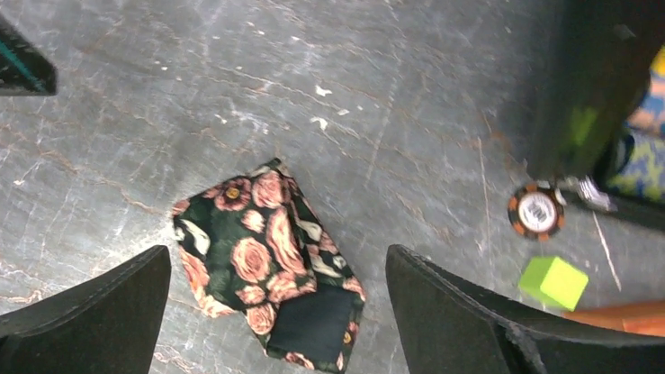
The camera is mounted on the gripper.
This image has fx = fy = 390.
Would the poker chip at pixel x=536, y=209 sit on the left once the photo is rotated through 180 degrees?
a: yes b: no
a
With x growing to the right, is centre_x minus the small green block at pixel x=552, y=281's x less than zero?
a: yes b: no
a
